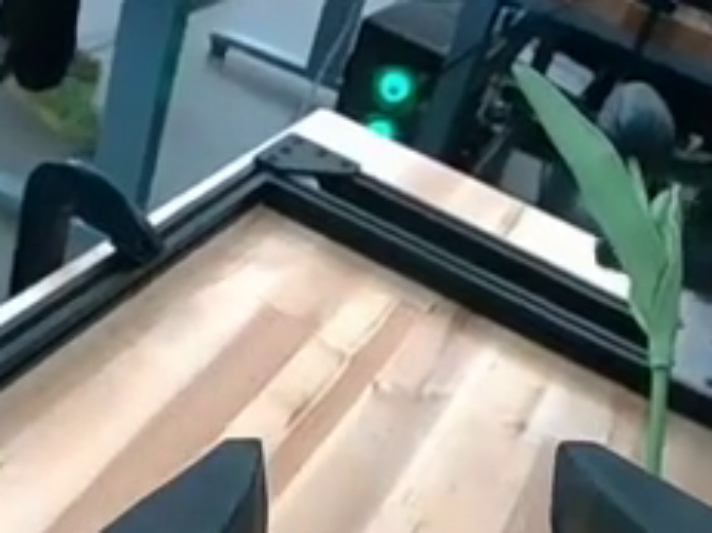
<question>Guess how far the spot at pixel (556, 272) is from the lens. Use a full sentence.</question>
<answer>Relative to the camera, the spot at pixel (556, 272) sits at a depth of 0.70 meters.</answer>
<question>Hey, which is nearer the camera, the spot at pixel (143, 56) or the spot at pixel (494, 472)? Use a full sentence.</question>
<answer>The nearer to the camera, of the spot at pixel (143, 56) and the spot at pixel (494, 472), is the spot at pixel (494, 472).</answer>
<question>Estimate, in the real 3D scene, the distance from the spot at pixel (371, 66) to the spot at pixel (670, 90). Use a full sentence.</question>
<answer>The direct distance between the spot at pixel (371, 66) and the spot at pixel (670, 90) works out to 0.79 meters.</answer>
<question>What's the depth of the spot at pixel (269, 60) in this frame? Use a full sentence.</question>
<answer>Seen from the camera, the spot at pixel (269, 60) lies at a depth of 3.12 meters.</answer>
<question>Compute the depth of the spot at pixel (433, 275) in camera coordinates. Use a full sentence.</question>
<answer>The estimated depth of the spot at pixel (433, 275) from the camera is 0.67 meters.</answer>
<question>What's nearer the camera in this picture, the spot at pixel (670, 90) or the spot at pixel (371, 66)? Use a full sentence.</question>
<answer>In the depth comparison of the spot at pixel (670, 90) and the spot at pixel (371, 66), the closer one is the spot at pixel (670, 90).</answer>
